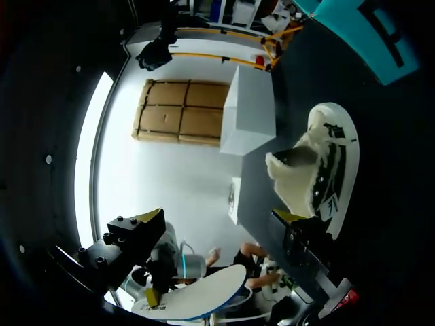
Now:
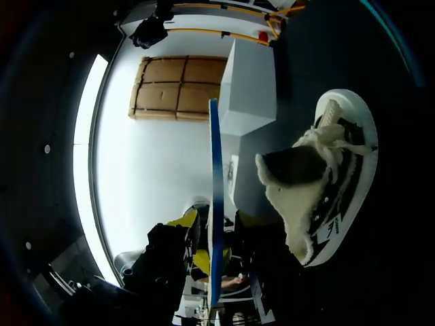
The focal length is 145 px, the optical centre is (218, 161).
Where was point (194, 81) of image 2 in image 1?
[196, 105]
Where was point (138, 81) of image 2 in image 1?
[142, 103]
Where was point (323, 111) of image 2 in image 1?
[312, 120]
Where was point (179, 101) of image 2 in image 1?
[182, 124]
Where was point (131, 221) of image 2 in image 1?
hidden
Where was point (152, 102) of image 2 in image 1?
[155, 124]
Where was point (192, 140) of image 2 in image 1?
[193, 163]
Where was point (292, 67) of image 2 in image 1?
[288, 89]
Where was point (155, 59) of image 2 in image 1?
[159, 82]
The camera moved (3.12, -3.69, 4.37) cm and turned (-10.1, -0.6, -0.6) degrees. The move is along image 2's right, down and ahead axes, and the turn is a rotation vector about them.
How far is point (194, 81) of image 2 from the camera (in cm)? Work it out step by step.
Match in image 1: (196, 105)
Lens distortion: too large to triangulate
Depth by eye ~ 135.8 cm
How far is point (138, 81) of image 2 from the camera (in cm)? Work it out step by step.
Match in image 1: (142, 103)
Lens distortion: too large to triangulate
Depth by eye ~ 128.2 cm
